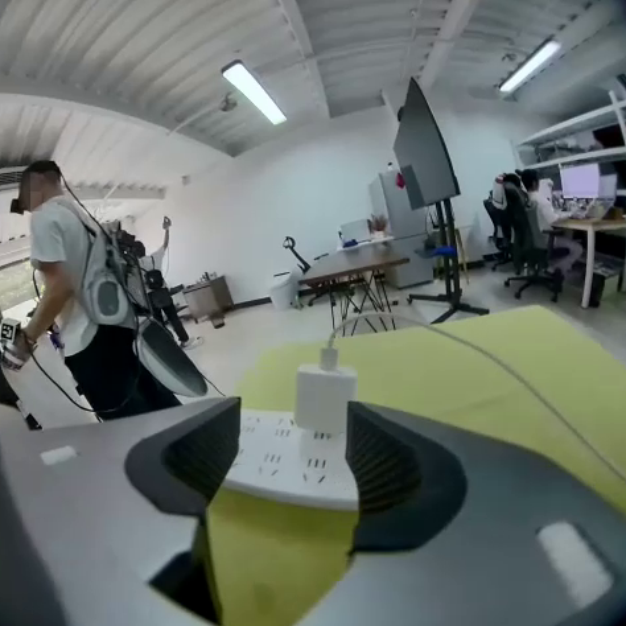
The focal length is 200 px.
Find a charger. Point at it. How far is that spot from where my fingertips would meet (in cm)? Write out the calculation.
Where the fingertips would meet: at (284, 397), depth ≈ 10.7 cm
Charger: at (325, 395), depth ≈ 16.4 cm
Forward = object depth - fingertip depth = 16.4 - 10.7 = 5.7 cm
Right of the fingertips ≈ 3.2 cm
Down from the fingertips ≈ 2.7 cm
Straight-line distance = √(forward² + right² + down²) = √(5.7² + 3.2² + 2.7²) = 7.1 cm
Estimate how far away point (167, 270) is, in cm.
397.4
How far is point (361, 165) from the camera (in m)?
2.467
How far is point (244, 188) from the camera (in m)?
2.999
